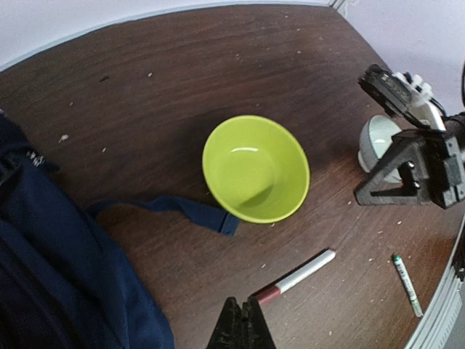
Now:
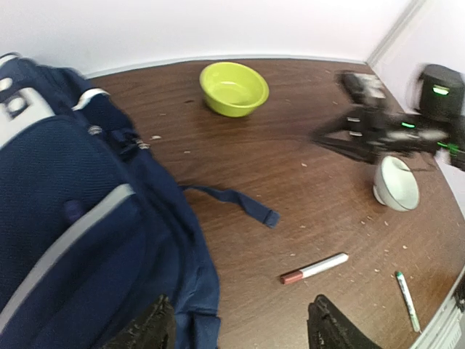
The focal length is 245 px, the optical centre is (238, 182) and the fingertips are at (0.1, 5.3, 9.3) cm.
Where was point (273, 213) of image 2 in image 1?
[230, 215]
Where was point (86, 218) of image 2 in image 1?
out of view
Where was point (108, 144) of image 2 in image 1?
out of view
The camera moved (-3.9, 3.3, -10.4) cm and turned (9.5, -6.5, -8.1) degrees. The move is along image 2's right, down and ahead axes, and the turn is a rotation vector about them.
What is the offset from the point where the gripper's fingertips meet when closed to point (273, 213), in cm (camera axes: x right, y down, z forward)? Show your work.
In image 1: (230, 215)
Lens distortion: small
Without the rotation = (230, 215) rotated by (-9.5, 6.5, 8.1) degrees = (250, 258)
Shift in y = 258 - 213 = 45 px
Pixels from centre = 258 - 182 = 76 px
Depth = (focal length * move down - pixels from centre * move ahead) / shift = (245 * 3.3 - 76 * (-10.4)) / 45 = (808.5 - (-790.4)) / 45 = 1598.9 / 45 = 35.5 cm
Right of the camera = (x - centre x) * depth / focal length = (273 - 238) * 35.5 / 245 = 5.1 cm
Down from the camera = (y - centre y) * depth / focal length = (213 - 182) * 35.5 / 245 = 4.5 cm
Offset = (right, down, depth) - fingertips = (5.1, 4.5, 35.5) - (0.1, 5.3, 9.3) = (5.0, -0.8, 26.2) cm
Between the fingers? no
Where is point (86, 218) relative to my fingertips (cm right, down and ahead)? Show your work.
In image 1: out of view, so can't triangulate
Estimated depth: about 14.2 cm
Right of the camera: about -10.3 cm
Down from the camera: about 2.4 cm
Offset = (right, down, depth) - fingertips = (-10.3, 2.4, 14.2) - (0.1, 5.3, 9.3) = (-10.4, -2.9, 4.9) cm
Between the fingers? no
